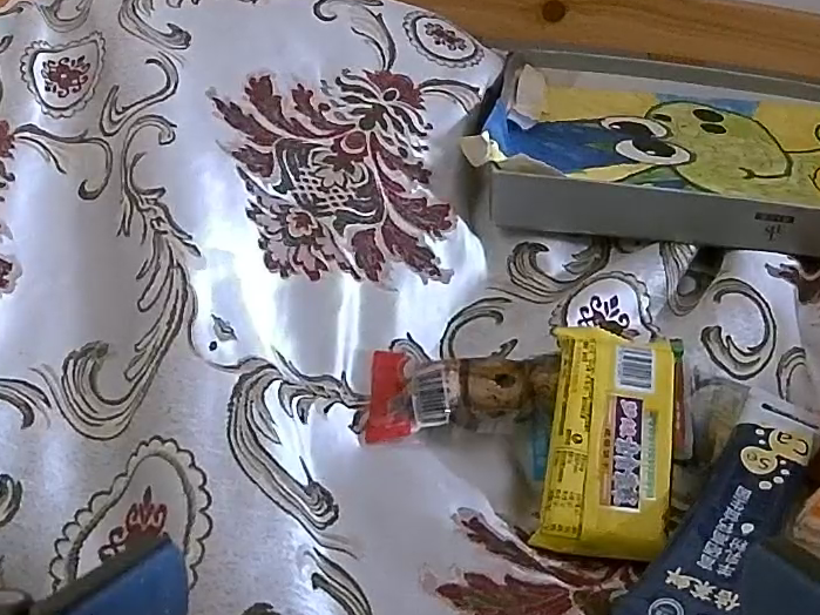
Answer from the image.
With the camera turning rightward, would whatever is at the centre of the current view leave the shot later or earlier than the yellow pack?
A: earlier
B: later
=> A
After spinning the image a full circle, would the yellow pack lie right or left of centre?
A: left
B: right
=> B
